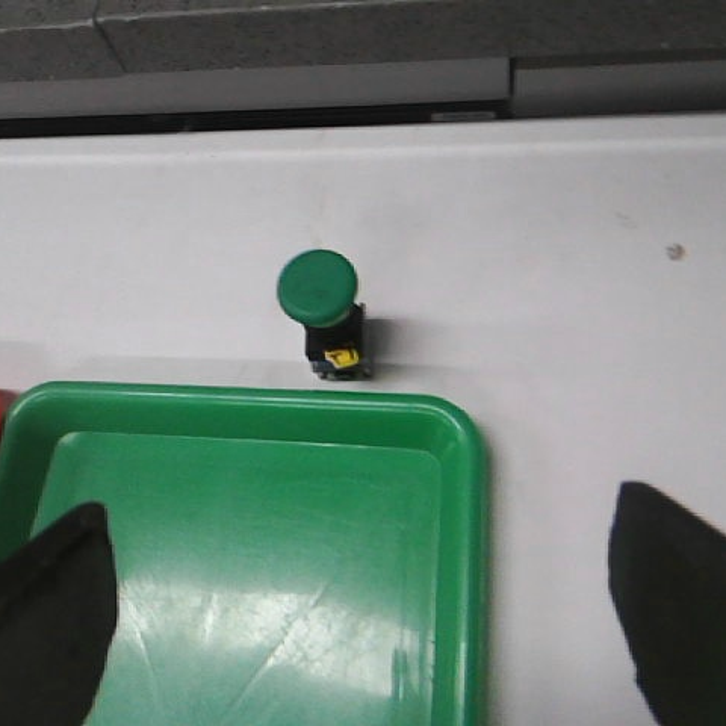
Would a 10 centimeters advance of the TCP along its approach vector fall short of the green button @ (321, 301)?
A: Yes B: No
A
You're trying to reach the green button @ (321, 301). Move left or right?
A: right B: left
B
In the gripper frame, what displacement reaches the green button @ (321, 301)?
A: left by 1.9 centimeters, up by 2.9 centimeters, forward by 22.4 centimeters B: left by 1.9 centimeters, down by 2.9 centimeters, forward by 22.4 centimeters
B
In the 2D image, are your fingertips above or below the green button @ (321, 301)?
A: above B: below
B
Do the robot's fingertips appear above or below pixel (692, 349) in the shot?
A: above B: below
B
